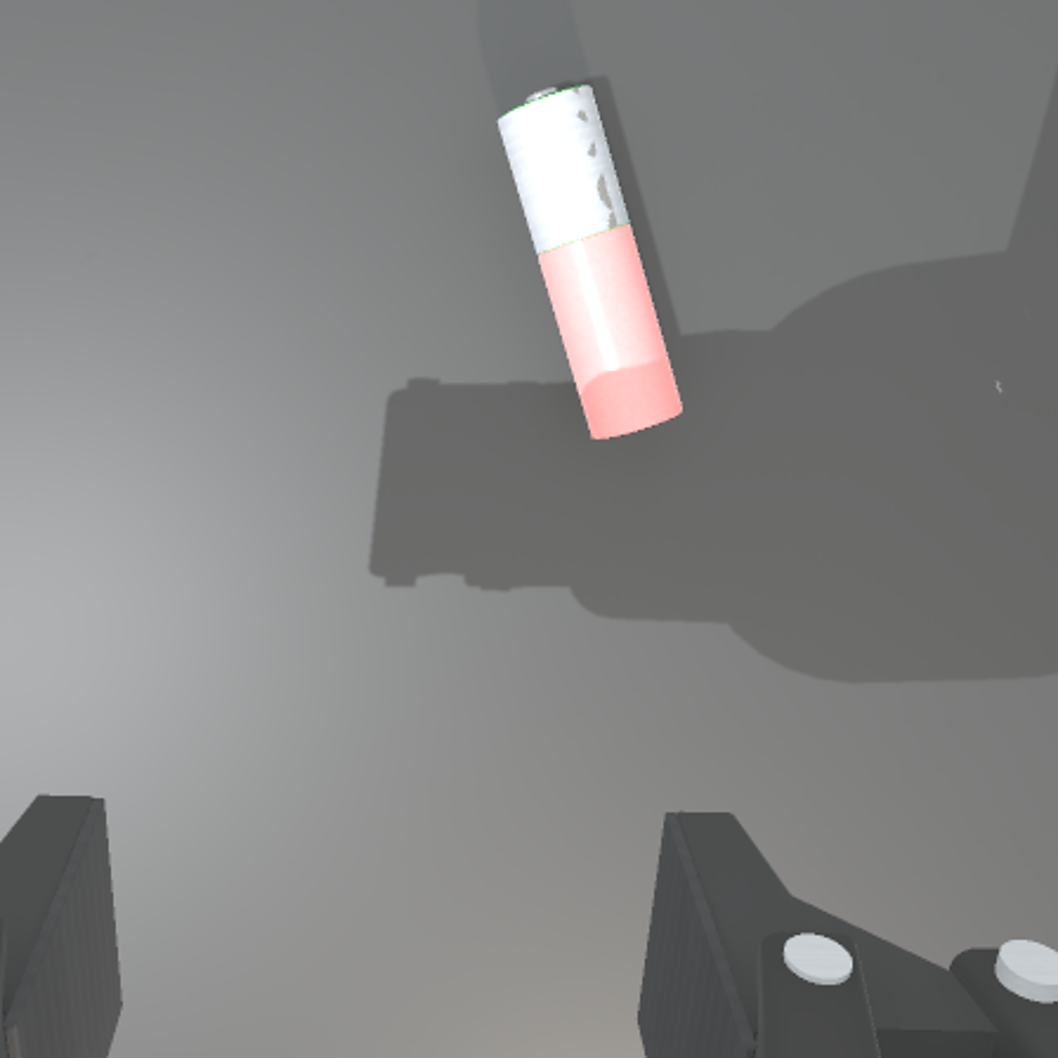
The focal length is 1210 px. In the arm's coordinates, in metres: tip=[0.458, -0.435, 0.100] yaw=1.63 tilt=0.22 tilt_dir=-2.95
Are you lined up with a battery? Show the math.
Battery: at (589, 260)
Where the gripper would land: (404, 645)
Offset right in the picture ~ 0.026 m
Offset up in the picture ~ 0.063 m
Picture right, in the arm's axes = (cos(yaw), sin(yaw)) = (cos(1.63), sin(1.63)) = (-0.059, 0.998)
Picture up, in the arm's axes = (-sin(yaw), cos(yaw)) = (-0.998, -0.059)
Move = offset right * picture right + offset up * picture up = 0.026 * (-0.059, 0.998) + 0.063 * (-0.998, -0.059) = (-0.064, 0.022) m
Goal = tip + move = (0.458, -0.435) + (-0.064, 0.022) = (0.394, -0.413) m
Distance to move = sqrt((-0.064)**2 + 0.022**2) = 0.068 m
Lined up (within 0.02 m)? 0.068 >= 0.02, so no
